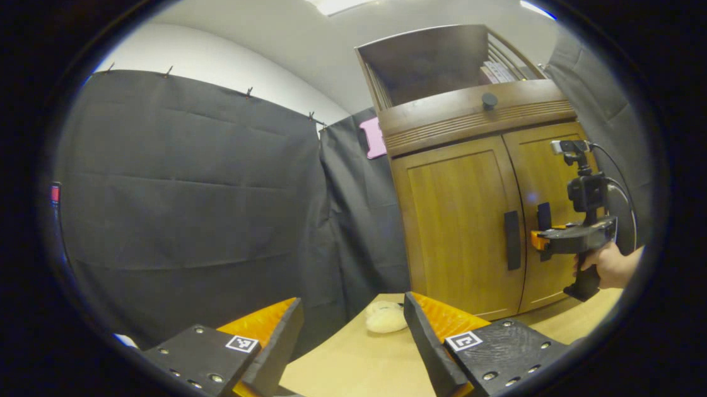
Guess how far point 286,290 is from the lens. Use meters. About 1.02m from the camera.
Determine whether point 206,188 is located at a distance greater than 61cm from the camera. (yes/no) yes
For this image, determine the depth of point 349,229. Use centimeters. Roughly 137cm from the viewpoint.
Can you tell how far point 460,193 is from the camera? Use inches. 16in, roughly.
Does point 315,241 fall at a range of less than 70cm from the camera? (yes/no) no
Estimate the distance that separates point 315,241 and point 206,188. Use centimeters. It comes to 77cm.
